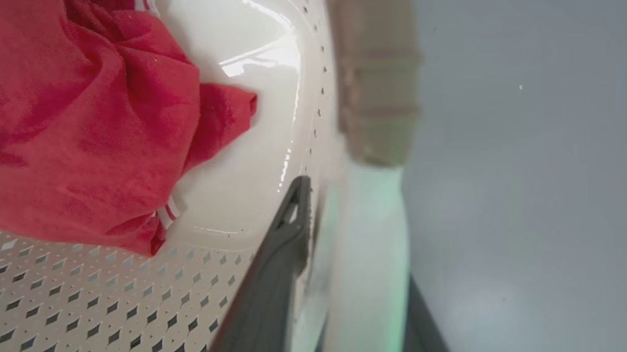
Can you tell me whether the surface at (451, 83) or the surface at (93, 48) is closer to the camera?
The surface at (93, 48)

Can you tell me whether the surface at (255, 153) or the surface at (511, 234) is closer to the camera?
The surface at (255, 153)

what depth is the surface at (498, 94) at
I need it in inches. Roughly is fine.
10 inches

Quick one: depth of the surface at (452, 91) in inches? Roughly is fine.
10 inches

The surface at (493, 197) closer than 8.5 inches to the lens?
No

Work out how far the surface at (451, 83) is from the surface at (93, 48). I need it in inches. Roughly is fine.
10 inches

